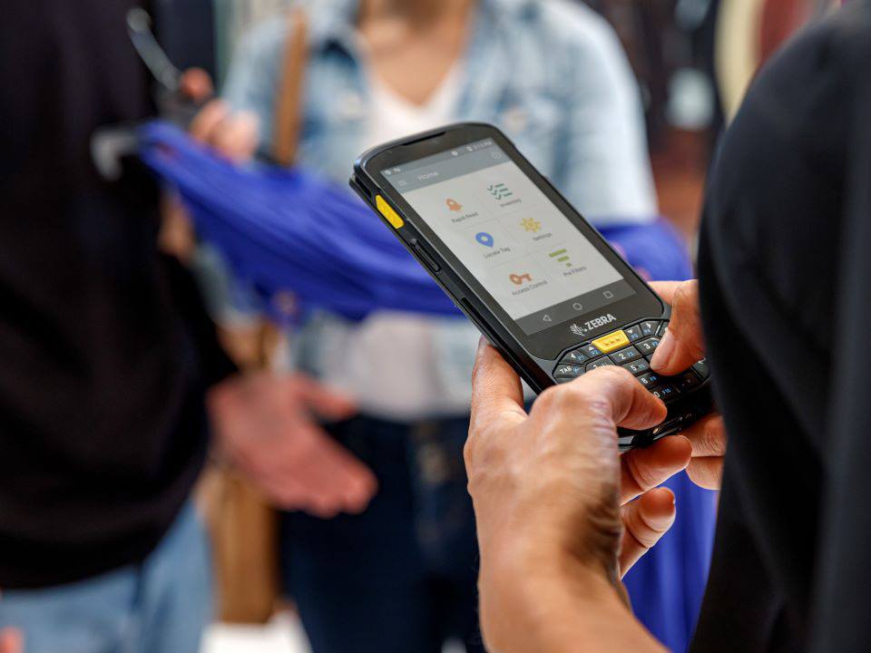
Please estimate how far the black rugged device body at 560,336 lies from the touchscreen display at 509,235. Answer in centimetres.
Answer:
4.3 centimeters
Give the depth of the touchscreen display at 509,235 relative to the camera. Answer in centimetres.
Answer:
52.4 centimeters
